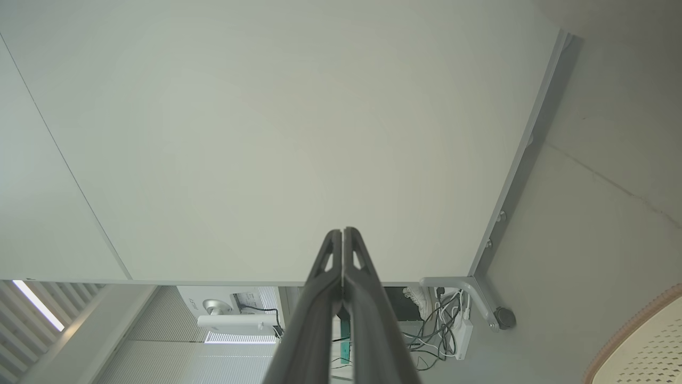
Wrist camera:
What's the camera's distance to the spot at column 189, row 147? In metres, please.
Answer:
0.652 m
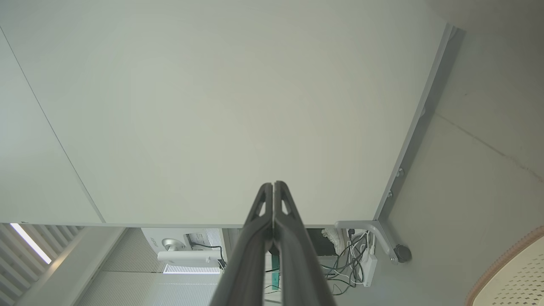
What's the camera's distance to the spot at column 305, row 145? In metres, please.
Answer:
0.716 m
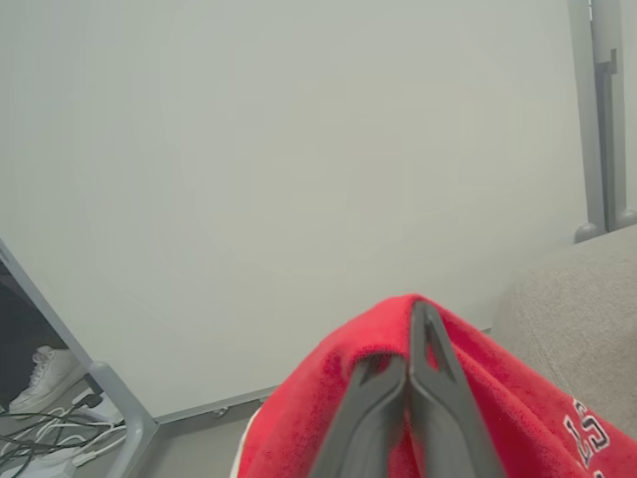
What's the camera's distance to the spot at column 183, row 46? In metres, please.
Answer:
0.667 m
